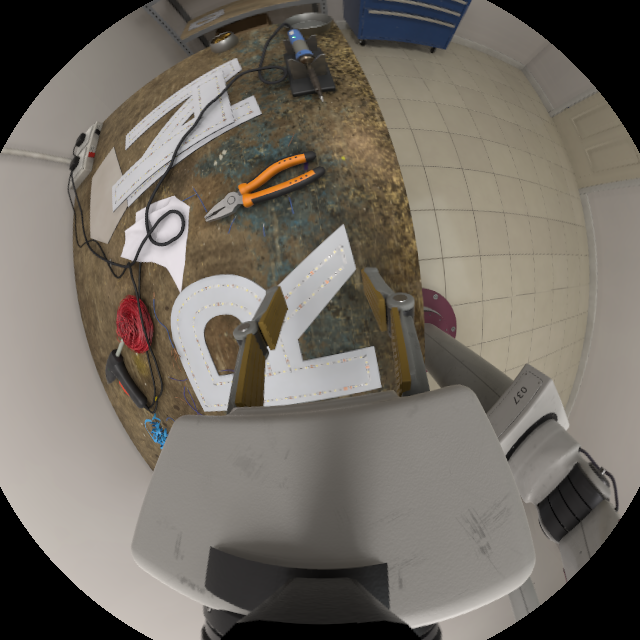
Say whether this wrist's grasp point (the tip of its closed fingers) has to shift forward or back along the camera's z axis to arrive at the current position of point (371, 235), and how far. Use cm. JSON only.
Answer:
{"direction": "forward", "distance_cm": 10.9}

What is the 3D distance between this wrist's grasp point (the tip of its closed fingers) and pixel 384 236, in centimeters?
17.1

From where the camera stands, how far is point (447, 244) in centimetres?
96.9

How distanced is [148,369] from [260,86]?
2.046 feet

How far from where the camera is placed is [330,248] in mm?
287

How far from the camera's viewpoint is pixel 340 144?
0.818ft

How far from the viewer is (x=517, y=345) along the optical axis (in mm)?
1051

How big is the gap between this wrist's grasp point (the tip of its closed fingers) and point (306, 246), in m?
0.149

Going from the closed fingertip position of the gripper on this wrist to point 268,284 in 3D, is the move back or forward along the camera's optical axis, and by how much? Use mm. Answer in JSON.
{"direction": "forward", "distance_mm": 136}

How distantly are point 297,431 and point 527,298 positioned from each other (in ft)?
5.493

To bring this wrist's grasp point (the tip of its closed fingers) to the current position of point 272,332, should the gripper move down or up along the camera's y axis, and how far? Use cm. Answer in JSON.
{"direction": "down", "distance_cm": 2.6}

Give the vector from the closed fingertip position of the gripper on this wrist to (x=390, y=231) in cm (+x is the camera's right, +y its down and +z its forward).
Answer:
(9.6, -10.7, 10.5)

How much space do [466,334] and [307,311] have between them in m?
1.161

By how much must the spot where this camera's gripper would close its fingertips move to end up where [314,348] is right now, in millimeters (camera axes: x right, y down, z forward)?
(-11, 60, 153)

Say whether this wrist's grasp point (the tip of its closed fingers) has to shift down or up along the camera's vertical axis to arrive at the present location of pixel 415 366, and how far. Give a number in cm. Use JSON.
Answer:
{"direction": "down", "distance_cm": 3.7}

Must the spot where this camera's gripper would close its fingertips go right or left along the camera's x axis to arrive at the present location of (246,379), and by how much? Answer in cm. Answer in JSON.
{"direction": "left", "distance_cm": 3.7}

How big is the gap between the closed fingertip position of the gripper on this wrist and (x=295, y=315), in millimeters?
146

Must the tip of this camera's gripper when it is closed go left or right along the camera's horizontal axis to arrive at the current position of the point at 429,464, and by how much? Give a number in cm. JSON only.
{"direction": "right", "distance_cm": 2.0}

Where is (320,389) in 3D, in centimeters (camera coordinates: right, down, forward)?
(0.1, 11.2, 33.7)

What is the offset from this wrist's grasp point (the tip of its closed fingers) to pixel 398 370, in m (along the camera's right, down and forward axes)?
(0.029, 0.037, -0.090)
